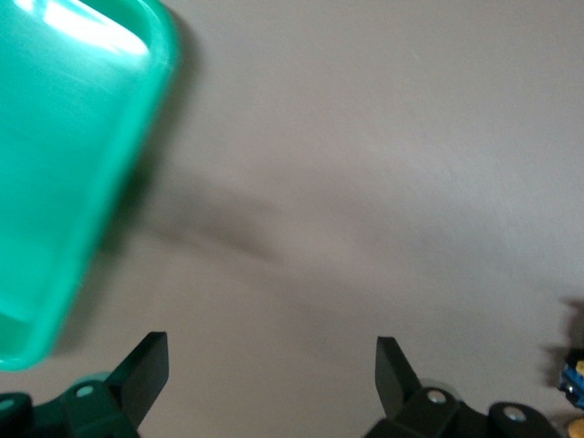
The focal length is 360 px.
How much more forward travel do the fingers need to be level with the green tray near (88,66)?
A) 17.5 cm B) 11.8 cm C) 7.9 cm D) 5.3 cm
D)
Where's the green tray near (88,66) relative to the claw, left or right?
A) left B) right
A)
